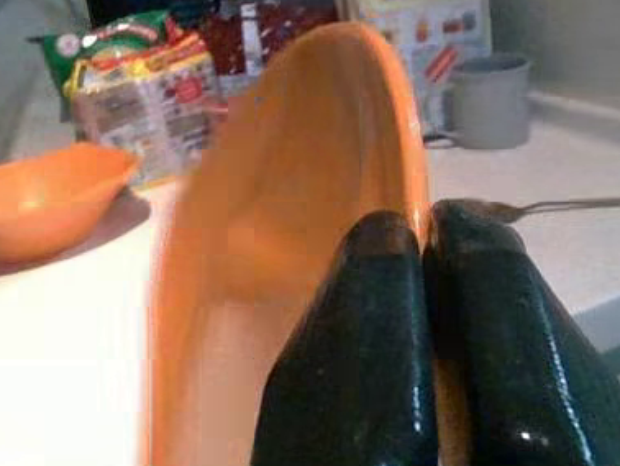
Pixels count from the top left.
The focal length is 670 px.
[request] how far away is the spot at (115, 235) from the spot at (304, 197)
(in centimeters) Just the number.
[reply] 43.3
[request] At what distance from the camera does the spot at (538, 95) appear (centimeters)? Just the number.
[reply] 70.3
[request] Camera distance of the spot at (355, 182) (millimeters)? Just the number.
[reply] 167
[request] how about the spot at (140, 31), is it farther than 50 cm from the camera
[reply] Yes
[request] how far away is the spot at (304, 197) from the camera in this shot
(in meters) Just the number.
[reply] 0.195
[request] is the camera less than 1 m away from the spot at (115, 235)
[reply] Yes
